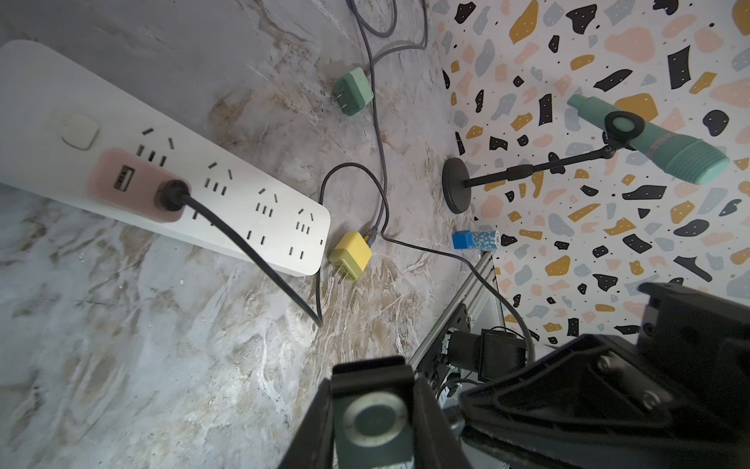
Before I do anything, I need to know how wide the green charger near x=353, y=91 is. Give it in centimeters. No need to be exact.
Just about 5 centimeters.

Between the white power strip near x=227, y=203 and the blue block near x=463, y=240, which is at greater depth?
The blue block is the farther one.

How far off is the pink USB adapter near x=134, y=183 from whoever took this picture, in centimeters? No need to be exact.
About 14 centimeters from the camera.

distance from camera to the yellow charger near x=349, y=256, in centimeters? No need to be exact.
About 32 centimeters from the camera.

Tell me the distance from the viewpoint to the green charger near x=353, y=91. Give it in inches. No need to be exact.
The green charger near x=353, y=91 sits about 13 inches away.

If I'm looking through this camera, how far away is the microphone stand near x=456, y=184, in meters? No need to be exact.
About 0.58 meters.

